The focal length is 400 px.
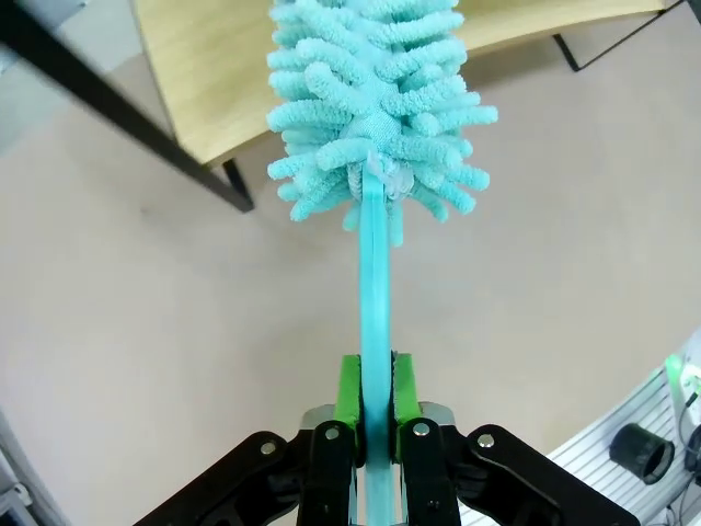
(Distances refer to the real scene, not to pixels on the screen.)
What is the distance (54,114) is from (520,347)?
1.857 feet

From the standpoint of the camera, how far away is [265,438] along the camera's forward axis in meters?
0.10

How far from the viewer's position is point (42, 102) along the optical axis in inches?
12.96

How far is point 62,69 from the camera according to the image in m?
0.09

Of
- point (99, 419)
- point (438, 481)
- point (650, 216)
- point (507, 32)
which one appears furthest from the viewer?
point (650, 216)

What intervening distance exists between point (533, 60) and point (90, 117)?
19.12 inches

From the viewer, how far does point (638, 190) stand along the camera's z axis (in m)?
0.38

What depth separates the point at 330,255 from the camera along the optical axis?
0.36 meters

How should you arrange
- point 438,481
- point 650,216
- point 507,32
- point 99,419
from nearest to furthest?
1. point 438,481
2. point 507,32
3. point 99,419
4. point 650,216

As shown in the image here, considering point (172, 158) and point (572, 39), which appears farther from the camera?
point (572, 39)

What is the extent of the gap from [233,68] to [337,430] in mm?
186

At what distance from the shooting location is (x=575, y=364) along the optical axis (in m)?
0.38

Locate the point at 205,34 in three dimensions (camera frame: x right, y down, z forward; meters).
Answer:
(-0.084, -0.134, 0.189)

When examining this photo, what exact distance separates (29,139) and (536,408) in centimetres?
64.4

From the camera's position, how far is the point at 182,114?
19.0 centimetres

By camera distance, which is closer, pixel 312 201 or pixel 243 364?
pixel 312 201

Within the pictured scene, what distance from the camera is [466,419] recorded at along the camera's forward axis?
0.37 metres

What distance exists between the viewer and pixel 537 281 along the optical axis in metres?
0.37

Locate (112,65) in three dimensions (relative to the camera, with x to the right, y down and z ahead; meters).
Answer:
(-0.259, -0.220, 0.335)

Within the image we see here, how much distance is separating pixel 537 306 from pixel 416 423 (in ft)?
1.05

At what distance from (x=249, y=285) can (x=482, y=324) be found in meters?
0.23

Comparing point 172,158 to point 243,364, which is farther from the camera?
point 243,364

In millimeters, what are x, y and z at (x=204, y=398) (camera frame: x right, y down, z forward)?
(-143, 126, 355)
